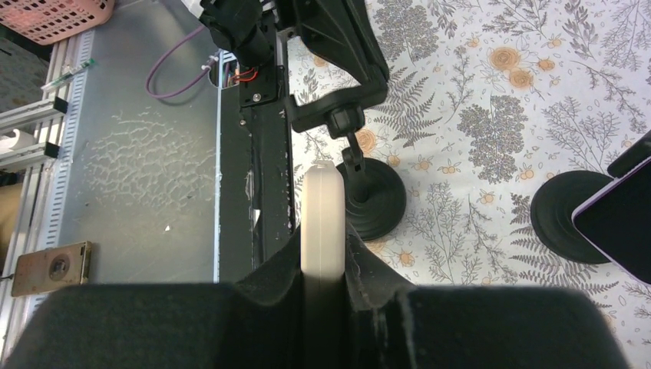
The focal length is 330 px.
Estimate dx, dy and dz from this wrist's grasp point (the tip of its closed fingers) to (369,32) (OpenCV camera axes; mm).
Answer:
(31, -135, 98)

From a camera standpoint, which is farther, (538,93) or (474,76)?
(474,76)

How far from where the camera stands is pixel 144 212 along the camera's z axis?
1.886ft

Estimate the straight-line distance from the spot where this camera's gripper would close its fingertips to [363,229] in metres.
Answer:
0.288

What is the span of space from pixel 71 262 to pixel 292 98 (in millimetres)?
561

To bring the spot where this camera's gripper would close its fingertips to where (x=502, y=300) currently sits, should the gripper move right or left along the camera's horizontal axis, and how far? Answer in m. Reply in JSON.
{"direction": "right", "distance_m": 0.018}

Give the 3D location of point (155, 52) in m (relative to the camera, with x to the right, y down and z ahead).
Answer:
(-0.361, -0.283, 0.687)

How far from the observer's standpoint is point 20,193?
28.02 inches

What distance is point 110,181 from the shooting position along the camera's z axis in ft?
2.027

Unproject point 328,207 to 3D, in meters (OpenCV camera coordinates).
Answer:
(0.000, 0.005, 0.088)

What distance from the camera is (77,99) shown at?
71.2 centimetres

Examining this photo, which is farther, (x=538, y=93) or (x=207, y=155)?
(x=207, y=155)

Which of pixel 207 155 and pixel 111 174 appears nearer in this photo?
pixel 207 155

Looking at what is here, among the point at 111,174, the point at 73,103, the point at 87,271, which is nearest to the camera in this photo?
the point at 87,271

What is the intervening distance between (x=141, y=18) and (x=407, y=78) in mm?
618

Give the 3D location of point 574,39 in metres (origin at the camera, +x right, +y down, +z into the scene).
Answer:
(0.345, -0.208, 0.461)

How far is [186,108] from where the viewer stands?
61.8 cm

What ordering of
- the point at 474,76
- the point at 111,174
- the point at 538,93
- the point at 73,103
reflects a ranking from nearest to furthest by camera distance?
the point at 538,93 < the point at 474,76 < the point at 111,174 < the point at 73,103

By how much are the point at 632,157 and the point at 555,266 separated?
0.723ft

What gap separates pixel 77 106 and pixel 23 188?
200 millimetres

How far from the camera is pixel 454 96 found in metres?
0.485

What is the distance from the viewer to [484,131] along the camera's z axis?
45.9cm

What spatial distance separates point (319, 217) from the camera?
88mm

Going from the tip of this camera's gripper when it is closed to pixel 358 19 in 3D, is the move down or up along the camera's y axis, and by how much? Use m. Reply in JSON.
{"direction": "up", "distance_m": 0.143}

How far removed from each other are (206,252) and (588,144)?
1.816 feet

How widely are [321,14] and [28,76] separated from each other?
0.921m

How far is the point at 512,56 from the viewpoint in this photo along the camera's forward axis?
478 mm
